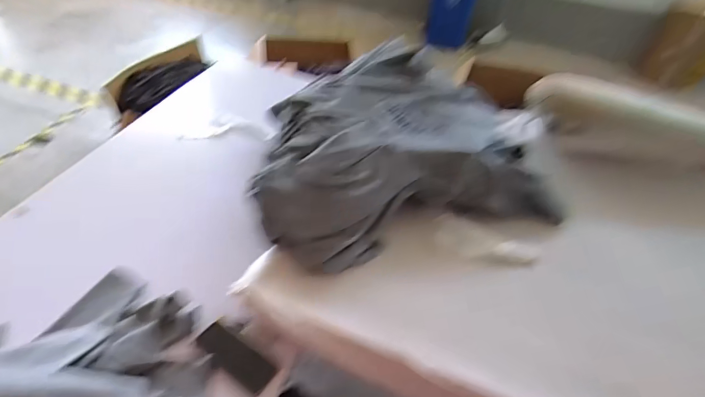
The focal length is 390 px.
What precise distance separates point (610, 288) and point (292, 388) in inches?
39.85

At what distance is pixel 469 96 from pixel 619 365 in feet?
2.409

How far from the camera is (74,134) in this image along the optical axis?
7.551 ft

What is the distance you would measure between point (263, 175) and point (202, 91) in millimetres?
738

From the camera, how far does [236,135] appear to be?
129.9 centimetres

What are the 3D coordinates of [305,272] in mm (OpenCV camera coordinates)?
(-90, 143, 758)

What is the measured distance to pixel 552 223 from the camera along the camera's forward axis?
2.955 feet

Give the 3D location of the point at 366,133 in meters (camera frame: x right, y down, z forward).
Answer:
(0.030, -0.138, 0.838)

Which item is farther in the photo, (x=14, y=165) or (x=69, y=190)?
(x=14, y=165)

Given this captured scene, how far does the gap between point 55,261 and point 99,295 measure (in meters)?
0.352

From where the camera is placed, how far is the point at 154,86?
1.798 metres

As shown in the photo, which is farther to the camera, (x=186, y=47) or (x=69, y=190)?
(x=186, y=47)

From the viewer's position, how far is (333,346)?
0.656 metres

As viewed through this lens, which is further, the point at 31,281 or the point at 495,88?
the point at 495,88

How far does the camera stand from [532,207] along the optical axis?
89.4cm

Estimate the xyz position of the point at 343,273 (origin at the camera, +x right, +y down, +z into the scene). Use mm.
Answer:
(-18, 149, 784)

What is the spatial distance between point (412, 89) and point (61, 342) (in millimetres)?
874

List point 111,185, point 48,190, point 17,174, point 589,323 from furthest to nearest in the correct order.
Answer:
point 17,174, point 111,185, point 48,190, point 589,323

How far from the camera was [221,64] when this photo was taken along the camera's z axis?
154.2cm

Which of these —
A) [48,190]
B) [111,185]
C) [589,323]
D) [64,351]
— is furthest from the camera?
[111,185]

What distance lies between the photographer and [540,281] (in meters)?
1.053

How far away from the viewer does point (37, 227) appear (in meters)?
1.017

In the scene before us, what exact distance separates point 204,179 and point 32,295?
1.764ft
